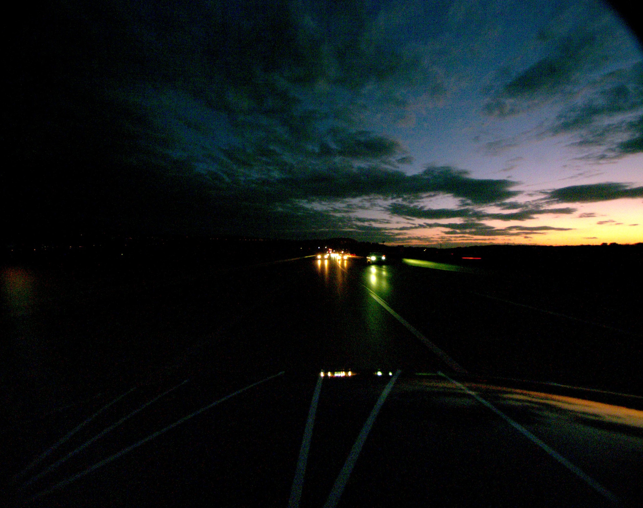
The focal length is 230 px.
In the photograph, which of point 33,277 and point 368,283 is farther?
point 33,277

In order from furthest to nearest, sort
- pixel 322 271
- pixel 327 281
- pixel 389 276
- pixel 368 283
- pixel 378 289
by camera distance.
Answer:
pixel 322 271, pixel 389 276, pixel 327 281, pixel 368 283, pixel 378 289

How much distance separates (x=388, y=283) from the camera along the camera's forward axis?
1167 cm

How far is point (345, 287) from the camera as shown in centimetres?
1078

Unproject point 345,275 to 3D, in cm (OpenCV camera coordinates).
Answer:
(177, 158, 1640)

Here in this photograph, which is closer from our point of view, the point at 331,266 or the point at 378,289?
the point at 378,289

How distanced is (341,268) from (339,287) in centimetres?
1290

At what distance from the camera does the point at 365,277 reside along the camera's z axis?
14.8 m

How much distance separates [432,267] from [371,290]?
13.2 metres

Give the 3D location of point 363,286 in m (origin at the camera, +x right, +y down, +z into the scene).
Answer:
(2.10, 1.59, 11.10)

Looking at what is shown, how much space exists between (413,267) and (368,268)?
15.6 ft

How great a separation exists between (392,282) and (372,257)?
21356 millimetres

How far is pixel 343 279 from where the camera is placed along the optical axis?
46.4 ft

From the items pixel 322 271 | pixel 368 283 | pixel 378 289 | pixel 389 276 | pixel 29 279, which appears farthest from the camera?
pixel 29 279

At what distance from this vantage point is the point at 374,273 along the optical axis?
1744 centimetres

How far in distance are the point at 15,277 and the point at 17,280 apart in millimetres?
4374

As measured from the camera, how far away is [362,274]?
56.2ft

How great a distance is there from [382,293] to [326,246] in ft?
182

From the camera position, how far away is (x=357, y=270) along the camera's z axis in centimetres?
2051

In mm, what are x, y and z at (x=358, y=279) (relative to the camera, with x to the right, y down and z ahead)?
(2245, 1572, 13603)

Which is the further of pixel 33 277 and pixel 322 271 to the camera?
pixel 33 277

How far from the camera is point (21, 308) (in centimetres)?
571

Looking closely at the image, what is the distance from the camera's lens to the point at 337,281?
13.3 m
